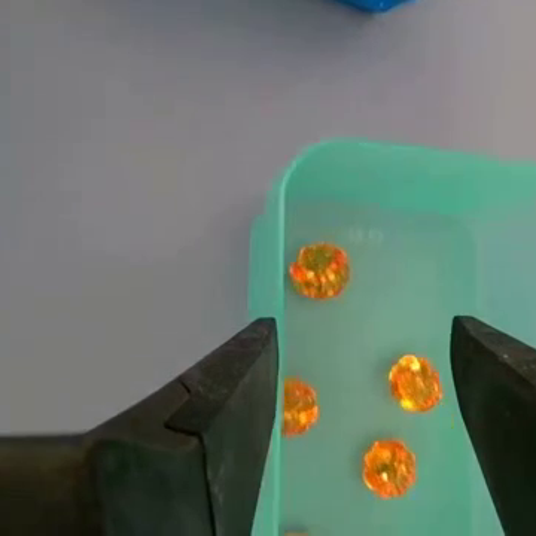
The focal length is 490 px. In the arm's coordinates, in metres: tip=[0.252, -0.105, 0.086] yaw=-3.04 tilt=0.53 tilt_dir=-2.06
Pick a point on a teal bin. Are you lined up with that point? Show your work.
Teal bin: pixel (474, 235)
Where the gripper would land: (277, 328)
Offset right in the image ≈ 0.094 m
Offset up in the image ≈ 0.041 m
Image right, in the arm's axes = (cos(yaw), sin(yaw)) = (cos(-3.04), sin(-3.04)) = (-0.995, -0.101)
Image up, in the arm's axes = (-sin(yaw), cos(yaw)) = (0.101, -0.995)
Move = offset right × image right + offset up × image up = 0.094 × (-0.995, -0.101) + 0.041 × (0.101, -0.995) = (-0.089, -0.050) m
Goal = tip + move = (0.252, -0.105) + (-0.089, -0.050) = (0.163, -0.155) m
Length of the move = √((-0.089)² + (-0.050)²) = 0.102 m
Lined up (within 0.02 m)? 0.102 ≥ 0.02, so no
